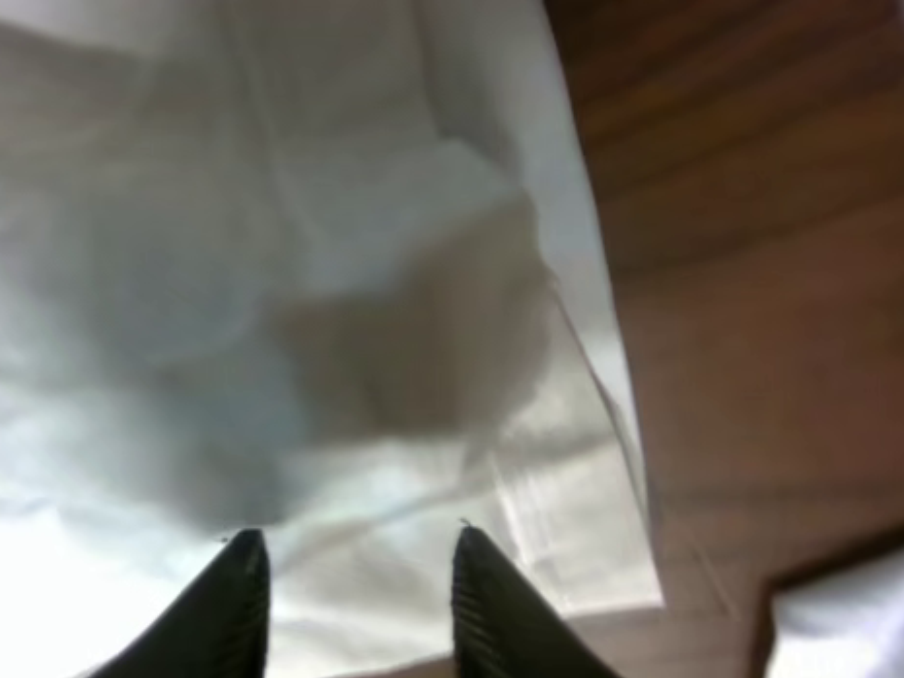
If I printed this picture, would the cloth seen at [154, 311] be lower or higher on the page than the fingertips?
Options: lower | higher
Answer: higher
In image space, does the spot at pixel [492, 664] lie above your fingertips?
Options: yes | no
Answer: no
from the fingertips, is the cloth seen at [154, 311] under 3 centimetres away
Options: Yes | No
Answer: No
